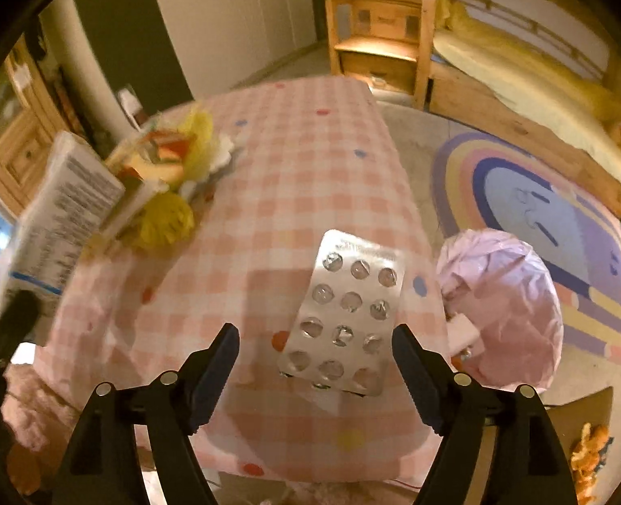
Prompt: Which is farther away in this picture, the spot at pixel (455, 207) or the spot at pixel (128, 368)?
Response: the spot at pixel (455, 207)

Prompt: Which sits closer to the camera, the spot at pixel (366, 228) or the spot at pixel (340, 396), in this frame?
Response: the spot at pixel (340, 396)

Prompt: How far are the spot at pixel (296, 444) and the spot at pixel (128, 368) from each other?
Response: 13.4cm

